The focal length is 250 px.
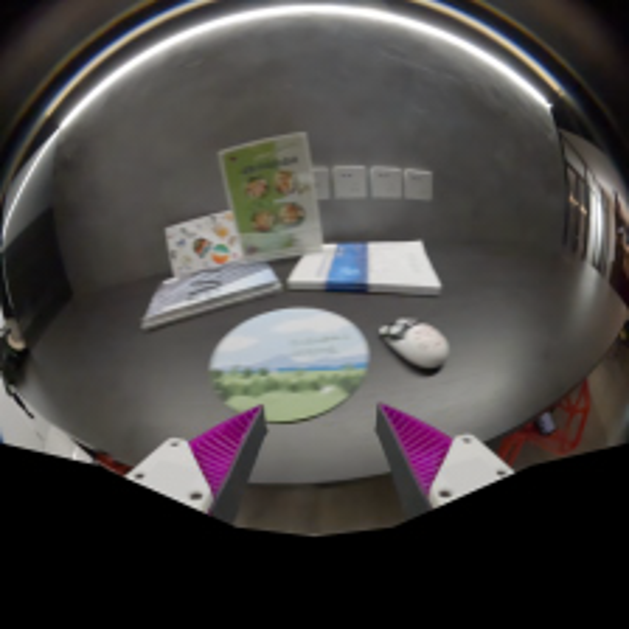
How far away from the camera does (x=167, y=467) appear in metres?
0.07

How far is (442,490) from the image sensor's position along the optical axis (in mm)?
60

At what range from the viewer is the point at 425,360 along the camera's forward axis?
0.26m

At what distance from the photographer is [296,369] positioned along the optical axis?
287mm

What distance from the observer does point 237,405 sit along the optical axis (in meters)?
0.25

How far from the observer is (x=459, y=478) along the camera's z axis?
0.06 m

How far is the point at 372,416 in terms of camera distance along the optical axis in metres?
0.23

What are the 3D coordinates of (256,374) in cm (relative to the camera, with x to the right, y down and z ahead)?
(-7.0, 7.3, 28.4)

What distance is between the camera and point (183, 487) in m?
0.06

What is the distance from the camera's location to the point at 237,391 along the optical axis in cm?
26.5
